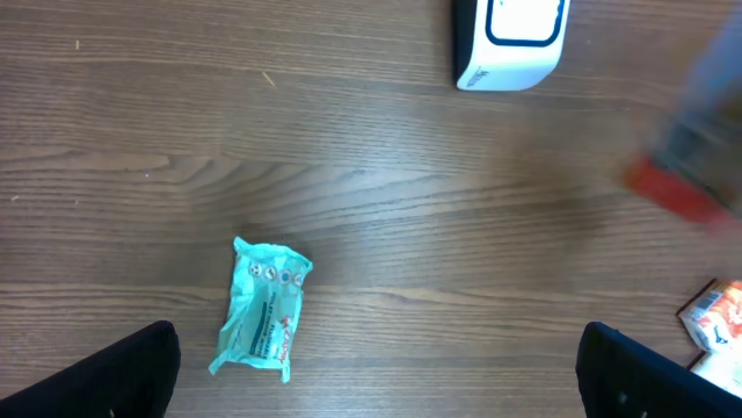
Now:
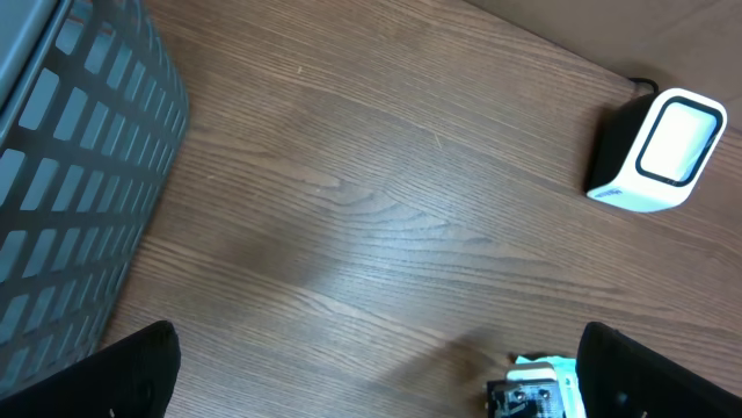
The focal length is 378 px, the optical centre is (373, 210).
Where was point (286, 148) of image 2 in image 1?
[94, 138]
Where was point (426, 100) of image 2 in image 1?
[240, 36]
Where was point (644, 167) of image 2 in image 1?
[498, 36]
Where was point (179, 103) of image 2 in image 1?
out of view
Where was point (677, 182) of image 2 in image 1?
[544, 42]
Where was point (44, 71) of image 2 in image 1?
out of view
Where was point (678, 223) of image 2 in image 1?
[573, 89]
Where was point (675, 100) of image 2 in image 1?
out of view
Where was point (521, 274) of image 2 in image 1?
[408, 197]
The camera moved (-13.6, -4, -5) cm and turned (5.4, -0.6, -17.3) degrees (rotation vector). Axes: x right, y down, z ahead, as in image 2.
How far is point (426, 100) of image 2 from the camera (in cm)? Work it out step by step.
Match in image 1: (240, 36)
Lens distortion: small
Without the rotation = (240, 36) rotated by (-5.4, 0.6, 17.3) degrees = (300, 48)
Parallax in x = 300 - 426 = -126 px
Pixels from centre = 300 - 373 = -73 px
Depth = (focal length * move right - pixels from centre * move ahead) / parallax = (378 * (-13.6) - (-73) * (-5)) / (-126) = (-5140.8 - 365) / (-126) = -5505.8 / (-126) = 43.7 cm
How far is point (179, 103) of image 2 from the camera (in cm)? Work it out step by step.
Match in image 1: out of view, so can't triangulate
Depth by eye ~ 33.9 cm
